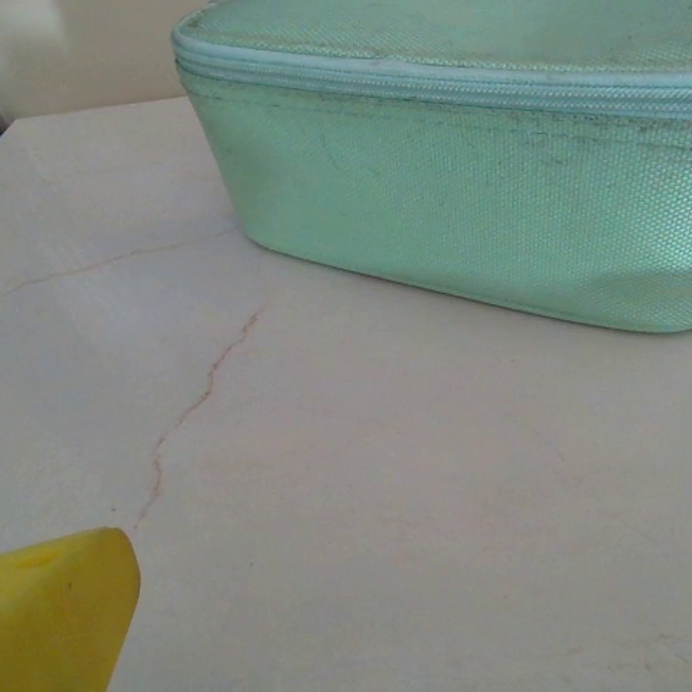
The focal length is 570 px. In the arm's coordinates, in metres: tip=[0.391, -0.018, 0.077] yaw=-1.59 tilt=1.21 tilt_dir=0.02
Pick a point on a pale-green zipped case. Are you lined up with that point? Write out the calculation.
Pale-green zipped case: pixel (522, 188)
Going straight down, the gripper lands at: (441, 661)
Gap right in the image ≈ 0.033 m
Gap up in the image ≈ 0.115 m
Image right, in the arm's axes = (cos(yaw), sin(yaw)) = (cos(-1.59), sin(-1.59)) = (-0.019, -1.000)
Image up, in the arm's axes = (-sin(yaw), cos(yaw)) = (1.000, -0.019)
Move = gap right * image right + gap up * image up = 0.033 * (-0.019, -1.000) + 0.115 * (1.000, -0.019) = (0.114, -0.035) m
New position = tip + move = (0.391, -0.018) + (0.114, -0.035) = (0.505, -0.053) m
Length of the move = sqrt(0.114^2 + (-0.035)^2) = 0.119 m
Lined up (within 0.02 m)? 0.119 >= 0.02, so no
